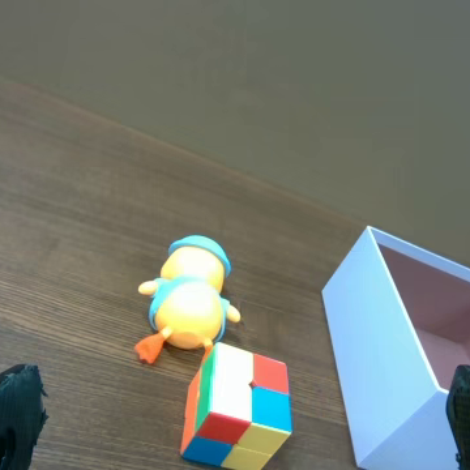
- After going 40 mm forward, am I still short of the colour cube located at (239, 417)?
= Yes
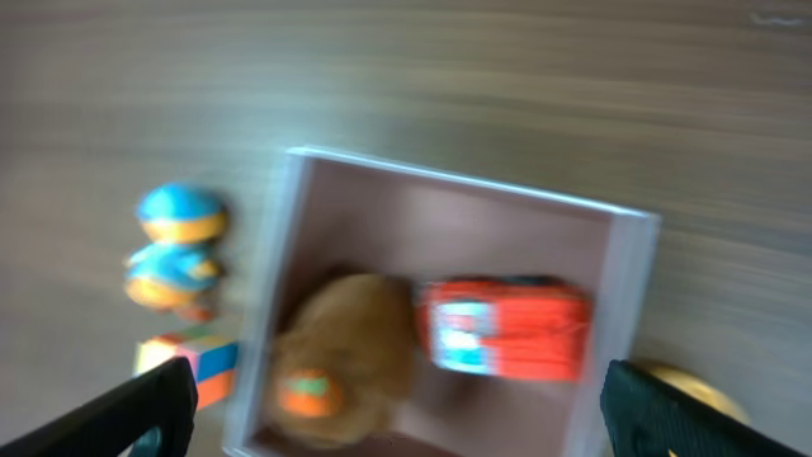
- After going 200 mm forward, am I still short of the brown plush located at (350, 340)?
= No
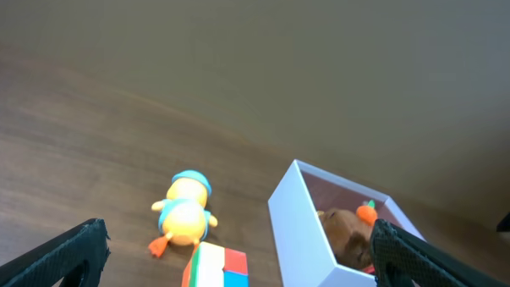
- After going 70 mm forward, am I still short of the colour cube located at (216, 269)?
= Yes
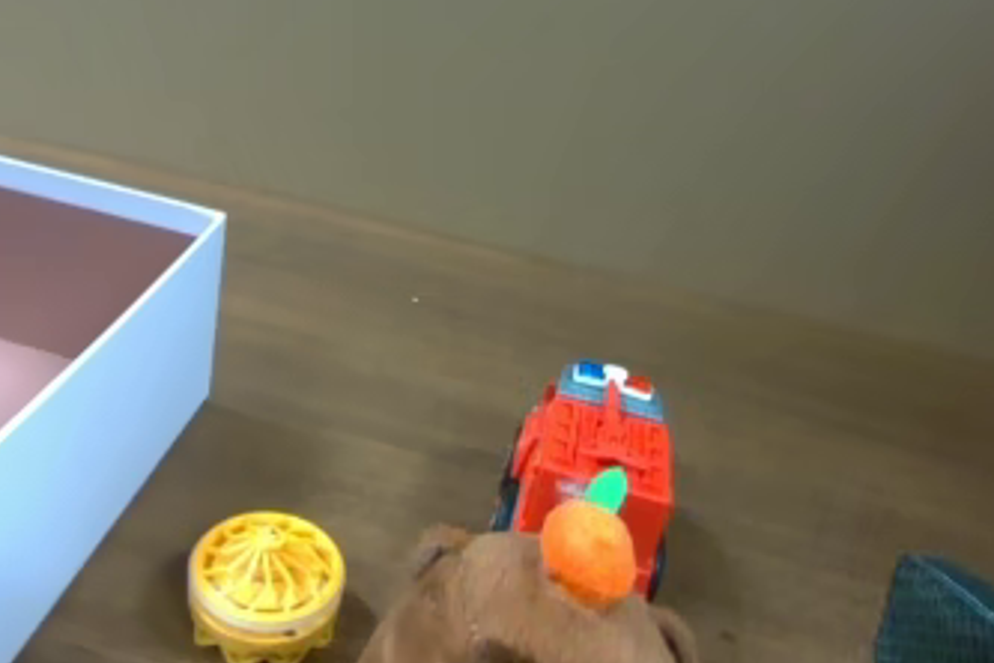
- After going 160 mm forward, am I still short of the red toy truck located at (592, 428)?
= Yes
